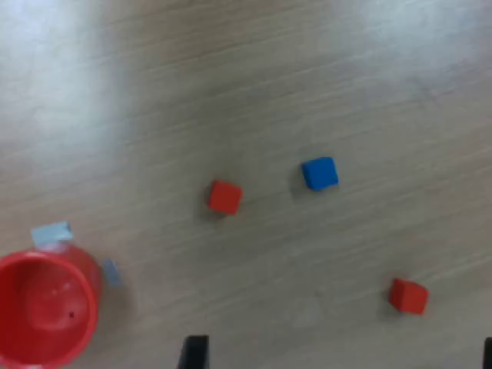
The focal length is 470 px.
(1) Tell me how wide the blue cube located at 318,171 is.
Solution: 0.031 m.
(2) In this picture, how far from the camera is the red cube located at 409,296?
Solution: 0.459 m.
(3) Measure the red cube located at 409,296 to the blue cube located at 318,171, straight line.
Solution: 0.153 m.
